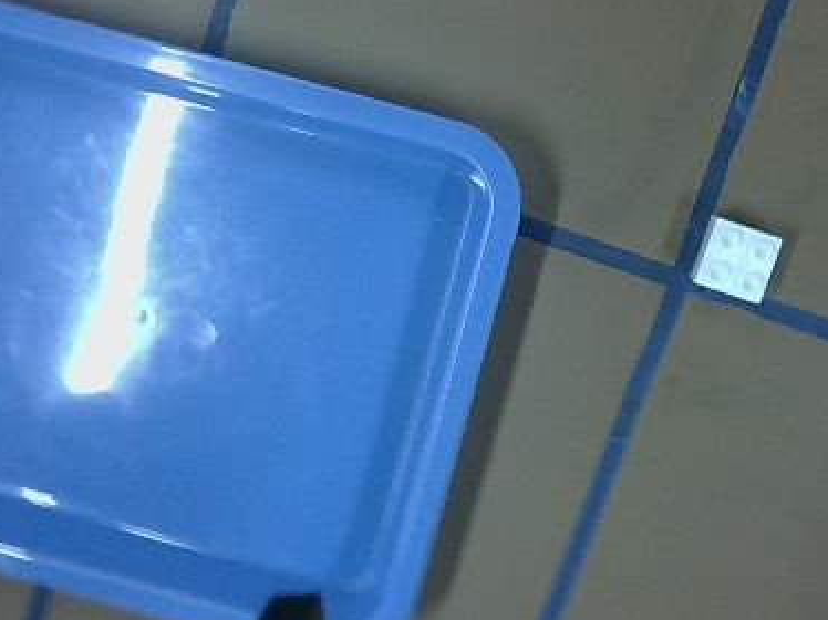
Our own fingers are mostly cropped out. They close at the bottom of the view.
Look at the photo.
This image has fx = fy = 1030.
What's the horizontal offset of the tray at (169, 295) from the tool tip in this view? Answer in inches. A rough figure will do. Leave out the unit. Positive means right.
-8
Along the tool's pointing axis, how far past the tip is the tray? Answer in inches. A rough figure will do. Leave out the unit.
14
